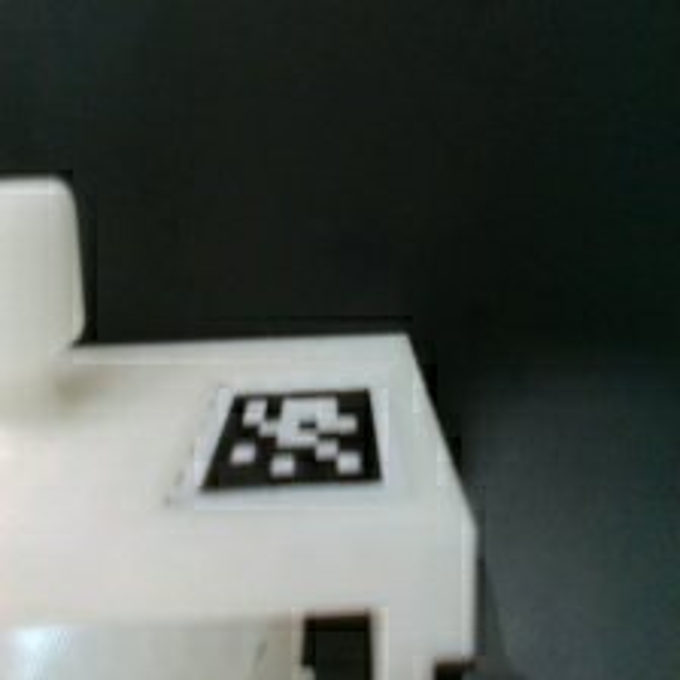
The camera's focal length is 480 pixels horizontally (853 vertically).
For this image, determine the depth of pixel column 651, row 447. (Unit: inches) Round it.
Somewhere near 4 inches.
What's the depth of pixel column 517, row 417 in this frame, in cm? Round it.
About 9 centimeters.
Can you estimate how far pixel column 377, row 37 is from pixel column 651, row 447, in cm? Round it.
Just about 7 centimeters.
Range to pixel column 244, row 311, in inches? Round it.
Roughly 3 inches.
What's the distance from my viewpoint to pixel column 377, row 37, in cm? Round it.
Looks like 8 centimeters.
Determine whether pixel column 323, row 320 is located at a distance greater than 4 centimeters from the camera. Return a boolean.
True
